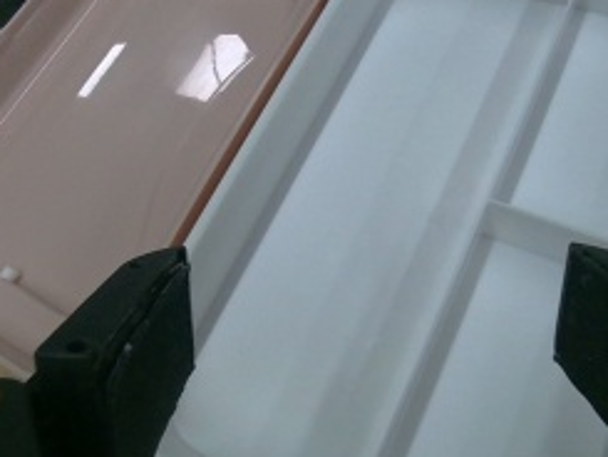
Looking through the camera, the bare tray at (390, 197) is about 19.3 cm away.
Between the spot at (405, 212) and the lid at (93, 147), the one more in the foreground is the spot at (405, 212).
The depth of the spot at (241, 259) is 19.1 cm.
From the bare tray at (390, 197) to the spot at (135, 194) it is 11.3 cm.
From the camera, the spot at (135, 194) is more distant than the spot at (542, 252) by 5.9 cm.
The direct distance between the spot at (542, 252) and the lid at (93, 147) works out to 19.8 cm.
From the viewpoint of this photo, the spot at (308, 194) is 19.9 cm away.
The camera's distance to the spot at (497, 378) comes out to 16.6 cm.
